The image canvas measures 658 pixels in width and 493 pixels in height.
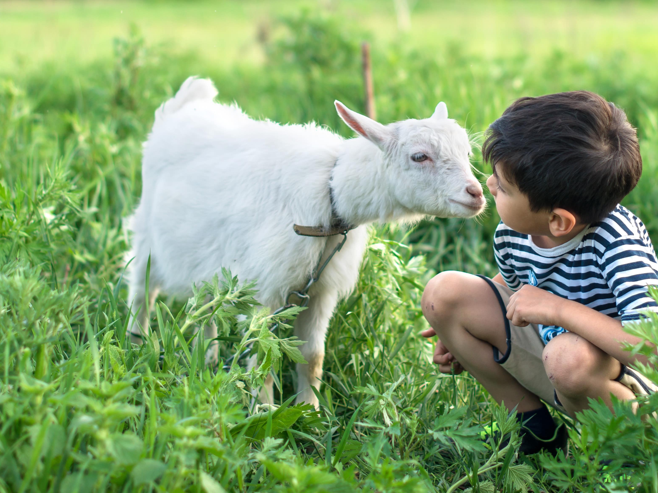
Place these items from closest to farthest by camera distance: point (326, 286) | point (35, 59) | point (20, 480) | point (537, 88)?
1. point (20, 480)
2. point (326, 286)
3. point (537, 88)
4. point (35, 59)

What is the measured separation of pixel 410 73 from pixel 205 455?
4.14m

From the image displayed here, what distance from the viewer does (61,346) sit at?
2.23m

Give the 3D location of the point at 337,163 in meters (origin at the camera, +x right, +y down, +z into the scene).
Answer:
(0.03, -0.28, 2.24)

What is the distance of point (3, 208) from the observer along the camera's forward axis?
2.29m

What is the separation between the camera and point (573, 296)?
1.98 m

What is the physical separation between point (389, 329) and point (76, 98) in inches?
152

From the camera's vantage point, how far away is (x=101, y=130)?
12.6ft

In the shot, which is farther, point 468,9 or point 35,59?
point 468,9

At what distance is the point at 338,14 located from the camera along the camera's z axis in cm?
570

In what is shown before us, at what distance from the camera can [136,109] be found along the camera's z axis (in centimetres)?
450

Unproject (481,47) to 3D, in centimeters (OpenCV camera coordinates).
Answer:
(219, -287, 952)

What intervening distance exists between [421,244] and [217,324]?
5.49ft

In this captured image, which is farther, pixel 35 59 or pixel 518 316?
pixel 35 59

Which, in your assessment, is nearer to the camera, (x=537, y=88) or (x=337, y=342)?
(x=337, y=342)

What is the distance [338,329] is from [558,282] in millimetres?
965

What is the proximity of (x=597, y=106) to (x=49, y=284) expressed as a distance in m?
1.93

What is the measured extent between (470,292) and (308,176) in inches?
25.9

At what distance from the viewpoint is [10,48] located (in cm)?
859

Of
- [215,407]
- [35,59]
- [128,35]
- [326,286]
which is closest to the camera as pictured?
[215,407]

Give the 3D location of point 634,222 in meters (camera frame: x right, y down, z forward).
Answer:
(0.89, -0.07, 1.89)

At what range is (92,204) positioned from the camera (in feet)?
11.3

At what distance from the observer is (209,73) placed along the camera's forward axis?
6.68m
